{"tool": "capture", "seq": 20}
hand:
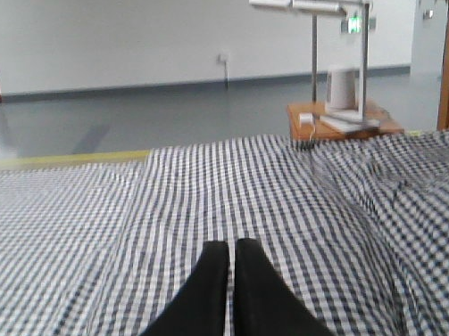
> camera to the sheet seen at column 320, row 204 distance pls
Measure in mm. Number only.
954
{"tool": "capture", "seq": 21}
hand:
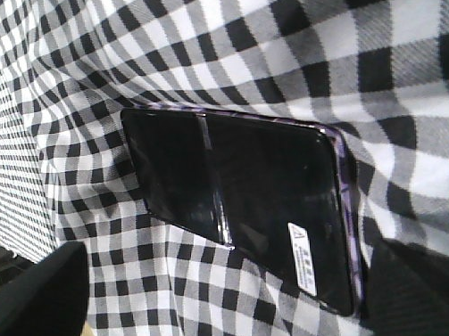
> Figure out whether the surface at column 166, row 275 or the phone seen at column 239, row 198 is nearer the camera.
phone seen at column 239, row 198
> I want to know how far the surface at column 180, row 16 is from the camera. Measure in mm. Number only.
148
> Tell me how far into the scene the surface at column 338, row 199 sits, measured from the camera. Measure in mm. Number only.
142
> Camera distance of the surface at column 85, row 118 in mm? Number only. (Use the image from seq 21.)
276
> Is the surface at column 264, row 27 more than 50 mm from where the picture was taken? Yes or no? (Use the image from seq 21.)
yes
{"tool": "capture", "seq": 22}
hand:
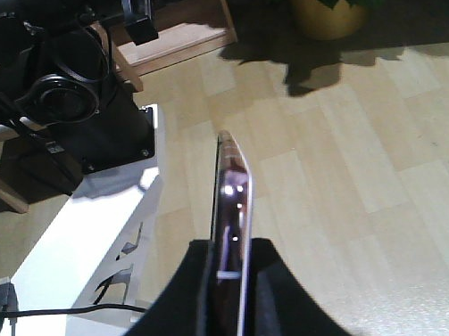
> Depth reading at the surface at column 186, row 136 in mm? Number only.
1568
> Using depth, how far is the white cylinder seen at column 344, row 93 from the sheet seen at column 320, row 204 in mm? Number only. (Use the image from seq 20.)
1002
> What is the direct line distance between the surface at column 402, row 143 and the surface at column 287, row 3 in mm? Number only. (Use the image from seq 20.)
594
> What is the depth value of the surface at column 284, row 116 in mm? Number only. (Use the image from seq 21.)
152
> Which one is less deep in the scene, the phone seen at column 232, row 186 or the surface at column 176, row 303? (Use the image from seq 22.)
surface at column 176, row 303
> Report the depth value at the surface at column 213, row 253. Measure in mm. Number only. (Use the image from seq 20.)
105
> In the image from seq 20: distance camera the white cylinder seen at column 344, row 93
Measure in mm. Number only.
1830
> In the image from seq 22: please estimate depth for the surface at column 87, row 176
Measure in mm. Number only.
537
